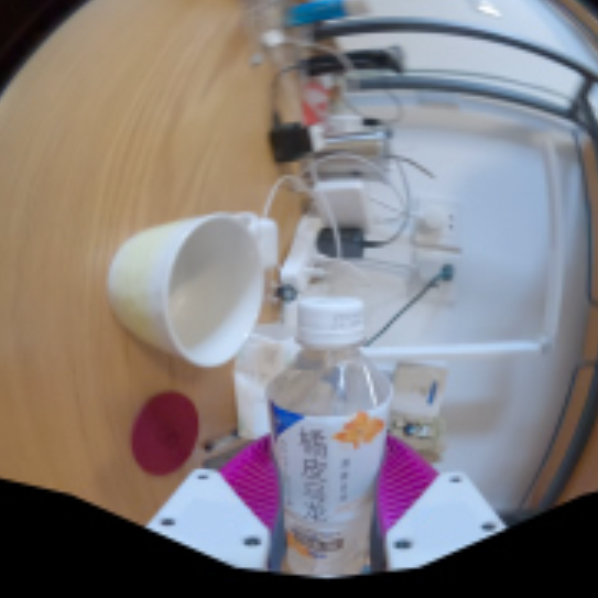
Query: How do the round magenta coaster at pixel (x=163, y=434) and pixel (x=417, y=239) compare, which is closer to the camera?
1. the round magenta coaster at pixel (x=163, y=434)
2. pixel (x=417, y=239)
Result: 1. the round magenta coaster at pixel (x=163, y=434)
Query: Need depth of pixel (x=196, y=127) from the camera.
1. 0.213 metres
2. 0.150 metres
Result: 1. 0.213 metres
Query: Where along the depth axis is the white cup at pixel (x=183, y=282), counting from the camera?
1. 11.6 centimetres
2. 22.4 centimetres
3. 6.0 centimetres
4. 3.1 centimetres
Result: 2. 22.4 centimetres
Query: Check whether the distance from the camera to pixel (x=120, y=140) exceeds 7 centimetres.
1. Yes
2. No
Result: 1. Yes
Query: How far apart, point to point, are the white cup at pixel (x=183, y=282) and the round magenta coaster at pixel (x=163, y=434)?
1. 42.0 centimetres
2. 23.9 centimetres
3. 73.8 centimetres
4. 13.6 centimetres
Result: 4. 13.6 centimetres
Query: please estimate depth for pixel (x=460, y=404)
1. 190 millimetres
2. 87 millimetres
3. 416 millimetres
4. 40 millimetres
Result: 3. 416 millimetres
